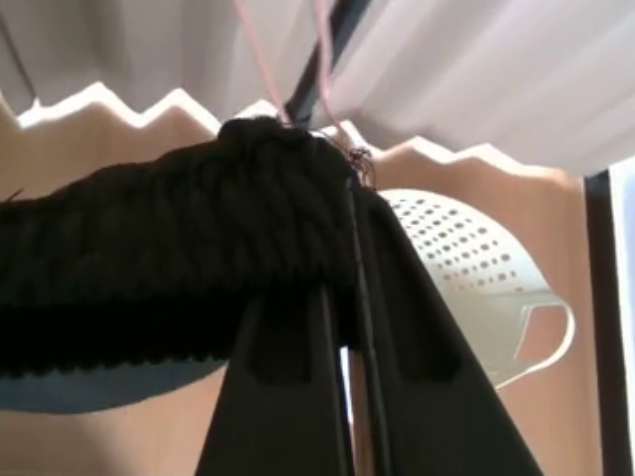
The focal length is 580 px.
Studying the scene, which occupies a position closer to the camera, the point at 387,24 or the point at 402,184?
the point at 387,24

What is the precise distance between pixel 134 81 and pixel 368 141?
57.0 cm

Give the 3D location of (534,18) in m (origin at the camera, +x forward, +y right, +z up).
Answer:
(0.948, 0.354, 0.359)

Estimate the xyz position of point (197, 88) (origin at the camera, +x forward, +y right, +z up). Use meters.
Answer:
(1.224, -0.260, 0.323)

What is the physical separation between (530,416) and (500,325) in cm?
41.1

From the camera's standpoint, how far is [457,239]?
4.061ft

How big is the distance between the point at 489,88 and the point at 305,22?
0.407 m

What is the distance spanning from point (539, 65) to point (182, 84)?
71.8 centimetres

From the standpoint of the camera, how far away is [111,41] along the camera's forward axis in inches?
42.32

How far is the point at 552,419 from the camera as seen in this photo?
1.426m

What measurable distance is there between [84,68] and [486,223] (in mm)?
881

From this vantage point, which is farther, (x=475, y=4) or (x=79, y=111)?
(x=79, y=111)

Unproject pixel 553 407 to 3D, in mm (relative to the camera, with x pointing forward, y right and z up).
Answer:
(1437, 577, -415)

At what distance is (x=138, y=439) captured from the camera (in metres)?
1.172

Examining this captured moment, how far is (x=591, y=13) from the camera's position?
0.933m

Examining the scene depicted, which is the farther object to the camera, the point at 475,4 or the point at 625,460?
the point at 625,460

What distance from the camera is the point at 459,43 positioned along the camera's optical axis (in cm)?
101.4

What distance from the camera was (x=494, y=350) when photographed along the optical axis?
109.8cm

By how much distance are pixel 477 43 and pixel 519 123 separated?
1.210 feet

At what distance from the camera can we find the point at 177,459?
1183 millimetres

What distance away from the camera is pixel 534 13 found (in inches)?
37.03
